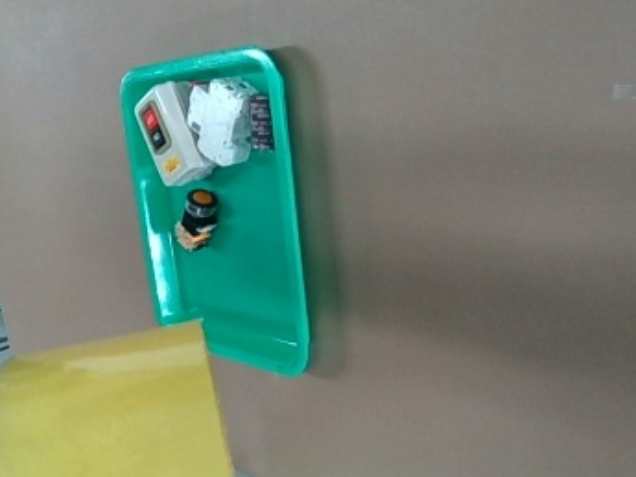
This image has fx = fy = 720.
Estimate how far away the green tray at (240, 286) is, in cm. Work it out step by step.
Physical size ≈ 33.5 cm
Opposite edges: (198, 56), (232, 358)
Size in pixels = √((232 - 198)² + (358 - 56)²) = 304 px
Depth = focal length × physical size / size in pixels = 720 × 33.5 / 304 = 79.3 cm
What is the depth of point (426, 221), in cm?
60.8
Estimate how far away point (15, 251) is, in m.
1.291
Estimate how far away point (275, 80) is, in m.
0.656
